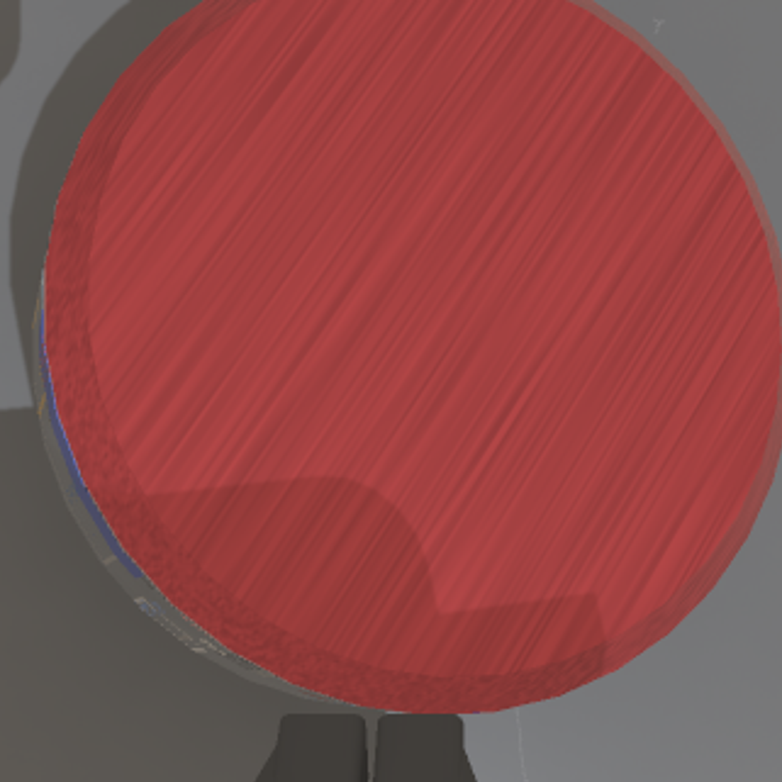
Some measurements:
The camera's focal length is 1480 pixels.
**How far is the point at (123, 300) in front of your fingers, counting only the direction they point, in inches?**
The point at (123, 300): 2.0 in.

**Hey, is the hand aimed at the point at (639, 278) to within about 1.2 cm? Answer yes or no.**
no

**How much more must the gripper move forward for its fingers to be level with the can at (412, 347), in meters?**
0.055 m ahead.

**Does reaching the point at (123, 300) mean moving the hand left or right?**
Looks like left.

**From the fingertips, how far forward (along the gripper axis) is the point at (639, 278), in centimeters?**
Approximately 6.8 cm.

